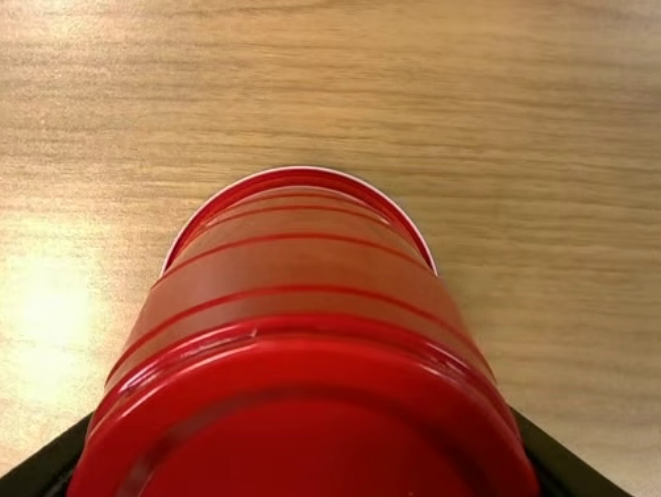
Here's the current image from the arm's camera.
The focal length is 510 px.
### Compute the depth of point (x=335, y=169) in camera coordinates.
Approximately 16.6 cm

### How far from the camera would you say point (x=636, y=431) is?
Approximately 18.6 cm

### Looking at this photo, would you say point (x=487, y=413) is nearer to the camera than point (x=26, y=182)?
Yep

